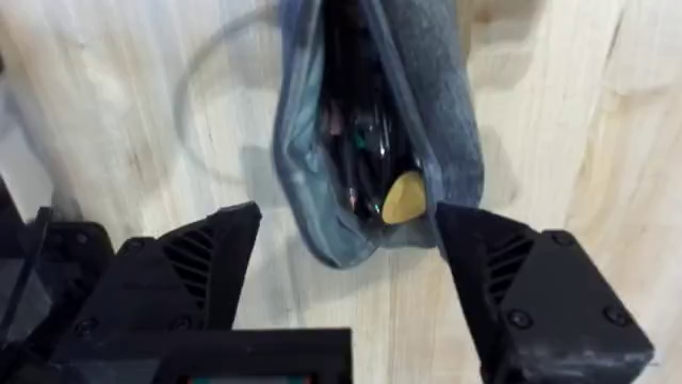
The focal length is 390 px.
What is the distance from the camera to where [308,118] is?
0.624 feet

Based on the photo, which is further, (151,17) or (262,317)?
(262,317)

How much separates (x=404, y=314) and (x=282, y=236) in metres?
0.138

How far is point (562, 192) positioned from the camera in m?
0.300

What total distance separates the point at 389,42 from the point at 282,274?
0.785ft

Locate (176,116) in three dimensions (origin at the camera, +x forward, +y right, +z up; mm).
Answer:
(283, -123, 51)

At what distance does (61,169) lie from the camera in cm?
30.6

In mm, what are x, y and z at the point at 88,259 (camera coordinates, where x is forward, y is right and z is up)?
(332, -219, -62)

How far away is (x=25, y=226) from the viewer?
32.9cm

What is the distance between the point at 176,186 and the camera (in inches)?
12.20

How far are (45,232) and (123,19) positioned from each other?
0.186 metres

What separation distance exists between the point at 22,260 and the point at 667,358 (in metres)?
0.582

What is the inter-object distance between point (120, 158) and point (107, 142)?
0.015 metres

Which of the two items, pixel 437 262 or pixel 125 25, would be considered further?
pixel 437 262

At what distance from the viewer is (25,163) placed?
0.305 metres

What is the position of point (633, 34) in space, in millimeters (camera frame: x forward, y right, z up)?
(245, 181, 96)

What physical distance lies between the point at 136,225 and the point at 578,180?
1.166 feet

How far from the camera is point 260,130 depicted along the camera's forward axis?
28.5 centimetres

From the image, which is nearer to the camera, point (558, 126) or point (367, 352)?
point (558, 126)

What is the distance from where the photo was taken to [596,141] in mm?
279

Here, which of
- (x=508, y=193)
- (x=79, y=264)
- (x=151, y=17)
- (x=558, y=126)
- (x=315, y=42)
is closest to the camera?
(x=315, y=42)

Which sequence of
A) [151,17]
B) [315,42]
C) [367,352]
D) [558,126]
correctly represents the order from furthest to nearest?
[367,352] → [558,126] → [151,17] → [315,42]

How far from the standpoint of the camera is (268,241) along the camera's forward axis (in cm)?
33.2
